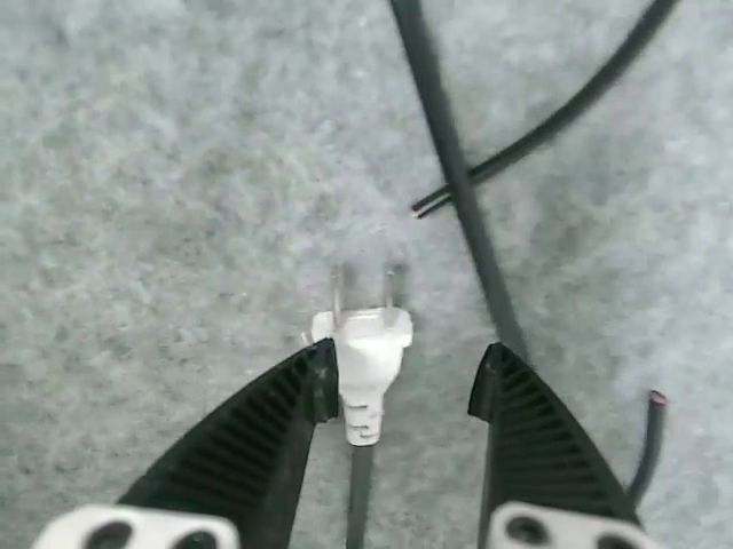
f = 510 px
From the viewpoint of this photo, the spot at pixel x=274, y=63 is 107 millimeters away.
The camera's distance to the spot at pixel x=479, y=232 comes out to 126 millimeters.
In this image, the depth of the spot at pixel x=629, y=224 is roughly 133 millimeters.
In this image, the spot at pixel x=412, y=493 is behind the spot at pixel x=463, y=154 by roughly 42 millimeters.
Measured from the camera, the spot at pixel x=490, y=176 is 122 millimeters away.
